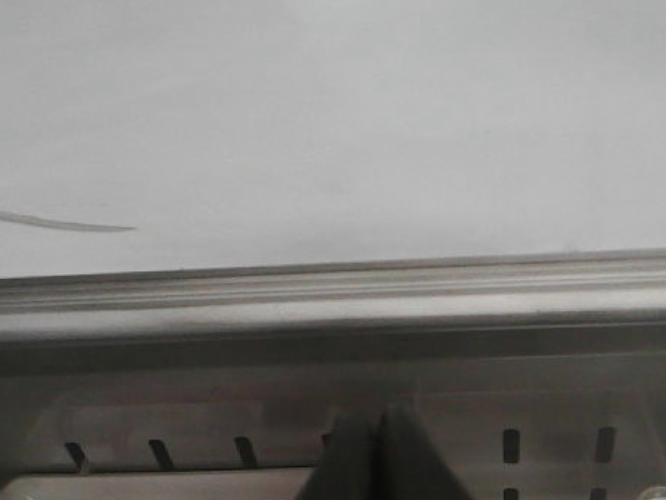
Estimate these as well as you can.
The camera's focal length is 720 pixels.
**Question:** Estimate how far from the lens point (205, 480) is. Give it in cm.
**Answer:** 34.1 centimeters

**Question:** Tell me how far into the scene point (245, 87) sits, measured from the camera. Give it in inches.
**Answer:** 9.1 inches

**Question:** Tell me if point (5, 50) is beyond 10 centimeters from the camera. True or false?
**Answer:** True

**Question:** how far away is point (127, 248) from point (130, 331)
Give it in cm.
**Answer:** 2.9 centimeters

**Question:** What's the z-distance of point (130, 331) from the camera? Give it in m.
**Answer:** 0.246 meters

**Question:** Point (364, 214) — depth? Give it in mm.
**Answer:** 225 millimeters

